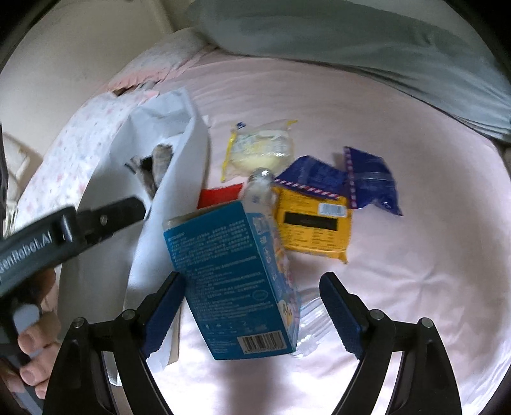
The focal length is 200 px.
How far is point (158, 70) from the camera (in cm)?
46.3
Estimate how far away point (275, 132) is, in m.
0.214
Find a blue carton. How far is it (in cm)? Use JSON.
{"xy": [232, 277], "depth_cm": 9.7}
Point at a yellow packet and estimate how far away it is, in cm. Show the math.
Position in the image: (313, 226)
Endpoints: (307, 253), (315, 197)
Size in pixels = √((315 − 307)² + (253 − 197)²) = 57 px
True size ≈ 5.4 cm
Depth = focal length × true size ÷ size in pixels = 200 × 5.4 ÷ 57 = 18.9 cm
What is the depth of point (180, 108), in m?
0.228
